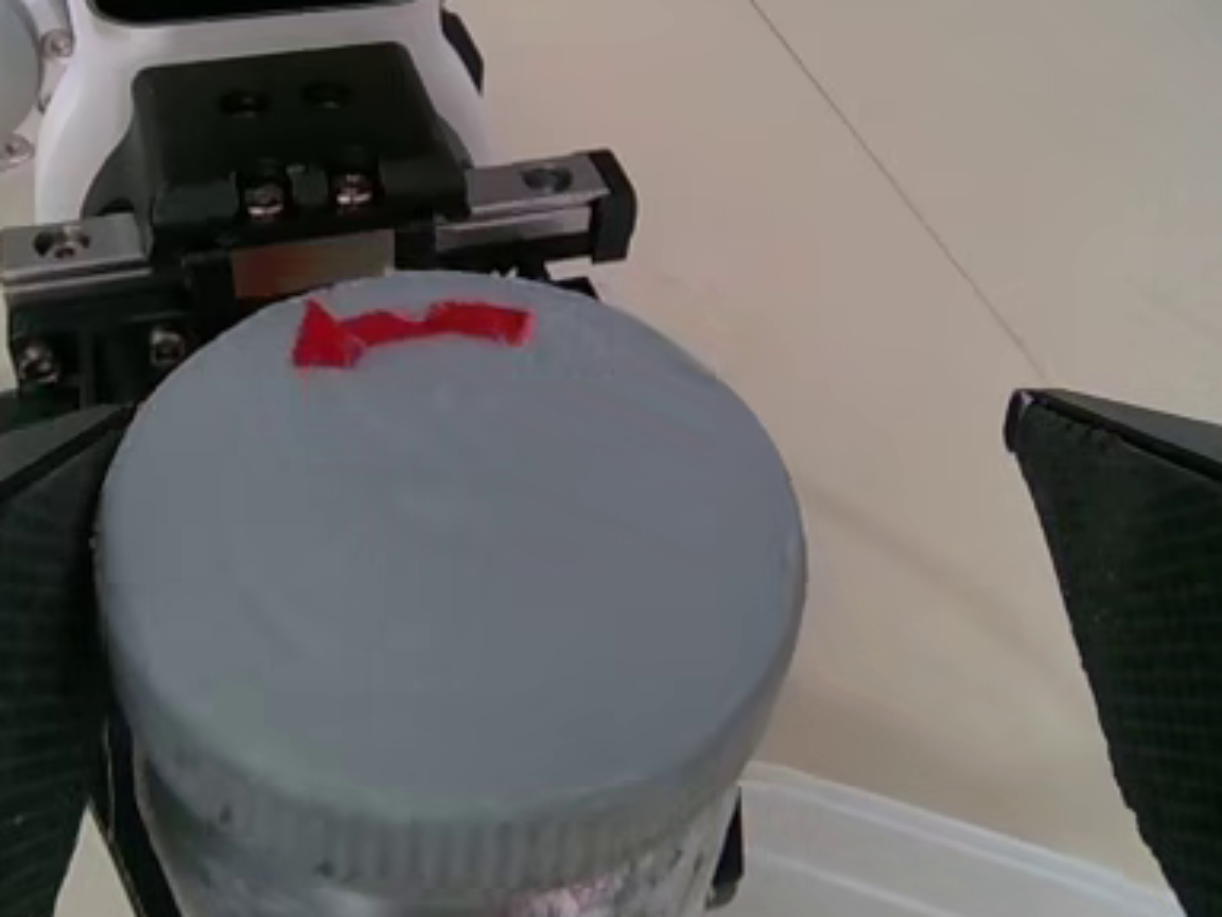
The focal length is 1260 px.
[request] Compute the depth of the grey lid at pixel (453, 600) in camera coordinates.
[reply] 8 cm.
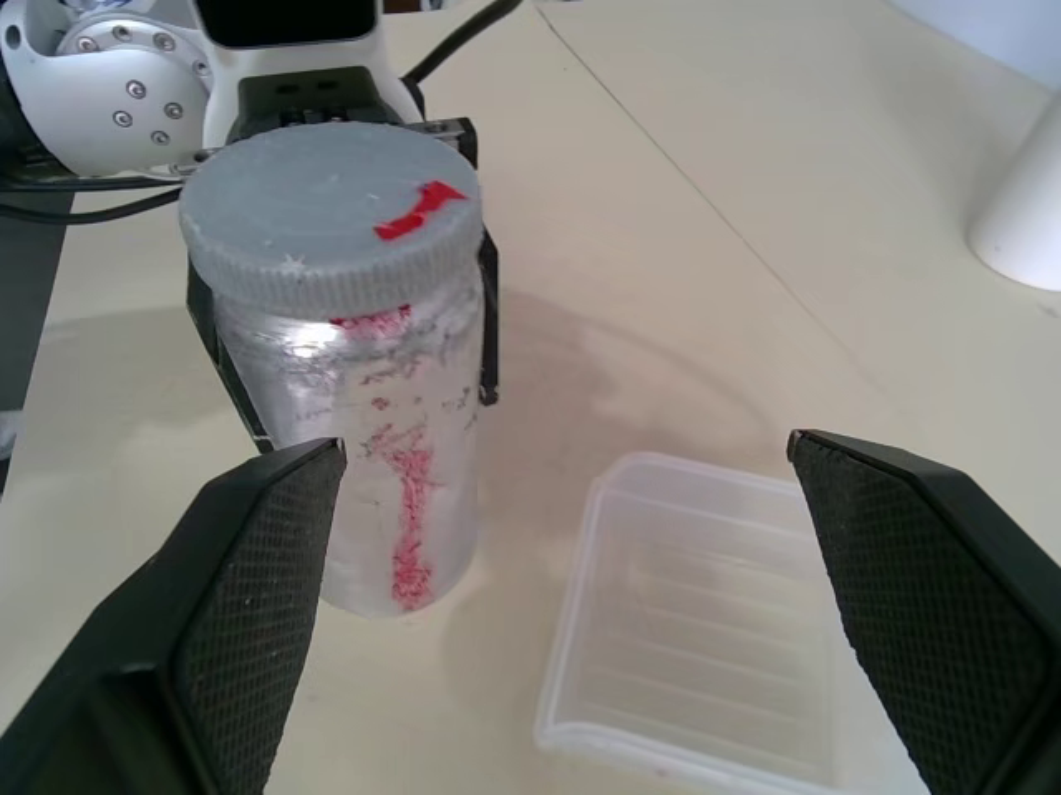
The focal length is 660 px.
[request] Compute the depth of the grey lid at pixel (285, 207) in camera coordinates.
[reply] 10 cm.
